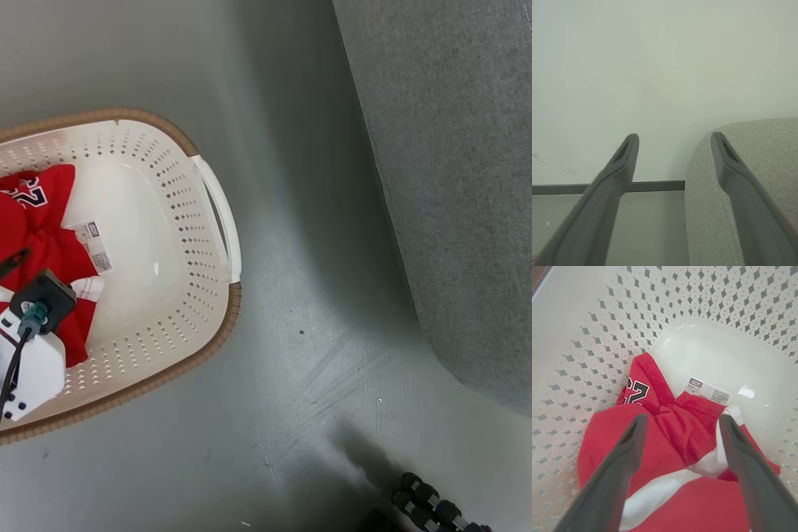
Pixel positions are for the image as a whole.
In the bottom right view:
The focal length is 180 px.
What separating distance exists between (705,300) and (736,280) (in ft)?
0.119

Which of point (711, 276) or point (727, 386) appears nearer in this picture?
point (711, 276)

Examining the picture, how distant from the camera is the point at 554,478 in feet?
0.622

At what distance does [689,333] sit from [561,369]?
0.472 feet

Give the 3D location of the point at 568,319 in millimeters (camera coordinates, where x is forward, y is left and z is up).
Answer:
(141, 73, 61)

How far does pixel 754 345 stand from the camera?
7.14 inches

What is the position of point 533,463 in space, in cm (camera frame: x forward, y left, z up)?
(16.8, 11.4, -5.6)

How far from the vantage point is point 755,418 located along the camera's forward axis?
0.208 metres

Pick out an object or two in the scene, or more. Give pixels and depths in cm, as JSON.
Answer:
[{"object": "label sticker", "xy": [707, 392], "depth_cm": 22.7}, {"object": "white panel", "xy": [658, 491], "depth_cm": 16.3}]

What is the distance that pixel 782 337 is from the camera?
0.499 ft

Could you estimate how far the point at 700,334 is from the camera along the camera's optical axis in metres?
0.215

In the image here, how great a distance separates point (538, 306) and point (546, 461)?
0.446ft

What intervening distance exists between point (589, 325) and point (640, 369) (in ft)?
0.257

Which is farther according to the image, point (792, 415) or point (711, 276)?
point (792, 415)

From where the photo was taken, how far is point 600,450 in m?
0.195

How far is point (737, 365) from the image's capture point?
8.55 inches

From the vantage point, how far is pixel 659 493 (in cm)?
16.3
